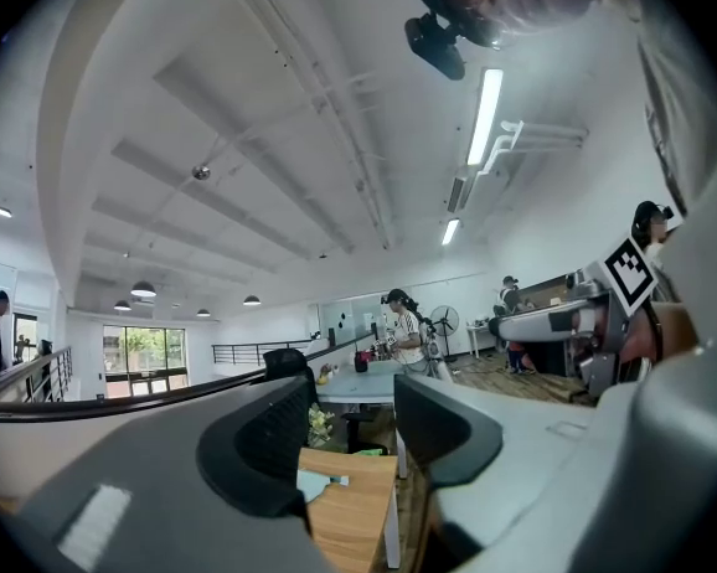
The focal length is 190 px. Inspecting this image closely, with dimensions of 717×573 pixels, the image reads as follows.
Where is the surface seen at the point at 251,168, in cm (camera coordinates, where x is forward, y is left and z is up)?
(242.1, 167.9, 187.9)

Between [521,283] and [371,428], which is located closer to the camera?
[371,428]

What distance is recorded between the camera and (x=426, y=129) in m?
1.999

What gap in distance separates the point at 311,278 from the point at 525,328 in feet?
20.436

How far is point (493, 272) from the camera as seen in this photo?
190.96 inches

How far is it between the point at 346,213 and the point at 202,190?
2948 mm

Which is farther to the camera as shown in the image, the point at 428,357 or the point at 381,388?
the point at 428,357

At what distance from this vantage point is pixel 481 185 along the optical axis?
2.252 meters

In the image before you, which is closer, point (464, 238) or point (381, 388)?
point (381, 388)

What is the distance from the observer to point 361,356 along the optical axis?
194.8 cm

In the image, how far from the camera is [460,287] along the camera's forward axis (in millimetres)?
5035

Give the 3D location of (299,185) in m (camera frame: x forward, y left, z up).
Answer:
(3.012, 1.038, 1.803)

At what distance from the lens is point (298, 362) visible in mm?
1190

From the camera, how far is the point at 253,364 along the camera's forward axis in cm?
543.2

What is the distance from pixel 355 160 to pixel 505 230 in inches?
161.08

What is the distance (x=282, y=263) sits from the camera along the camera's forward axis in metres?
6.411

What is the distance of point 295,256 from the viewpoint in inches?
234.44

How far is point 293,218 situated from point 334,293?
8.645 feet

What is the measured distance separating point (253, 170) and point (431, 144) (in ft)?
9.006

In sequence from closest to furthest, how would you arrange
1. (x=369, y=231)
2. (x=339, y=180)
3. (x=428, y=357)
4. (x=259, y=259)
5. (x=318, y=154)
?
(x=428, y=357) < (x=318, y=154) < (x=339, y=180) < (x=369, y=231) < (x=259, y=259)

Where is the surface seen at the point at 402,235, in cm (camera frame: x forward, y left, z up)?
(520.8, -126.4, 148.1)

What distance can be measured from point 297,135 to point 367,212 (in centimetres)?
199.3

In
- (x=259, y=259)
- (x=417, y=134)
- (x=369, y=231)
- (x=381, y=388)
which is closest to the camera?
(x=381, y=388)
